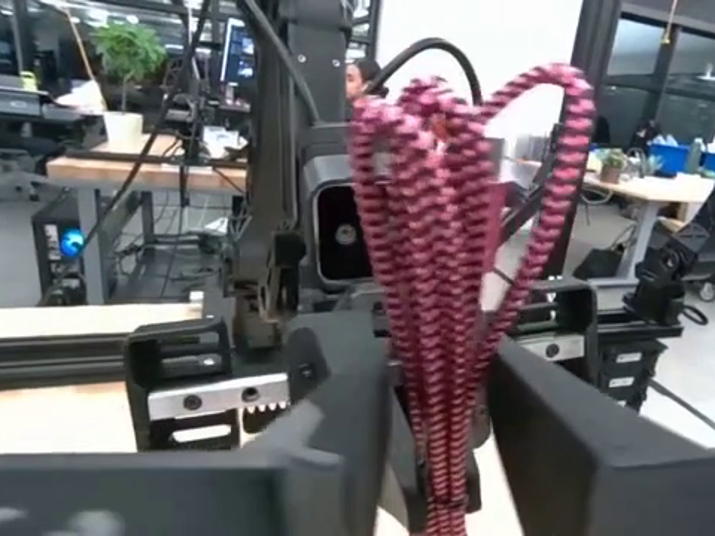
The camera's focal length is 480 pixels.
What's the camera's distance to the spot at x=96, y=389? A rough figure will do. around 49 centimetres
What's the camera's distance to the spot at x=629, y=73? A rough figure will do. around 477 centimetres
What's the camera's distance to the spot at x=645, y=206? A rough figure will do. around 314 centimetres
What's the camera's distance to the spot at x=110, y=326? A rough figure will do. around 60 centimetres
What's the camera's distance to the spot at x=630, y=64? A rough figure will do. around 474 centimetres
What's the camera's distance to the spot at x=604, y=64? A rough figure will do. around 53 centimetres
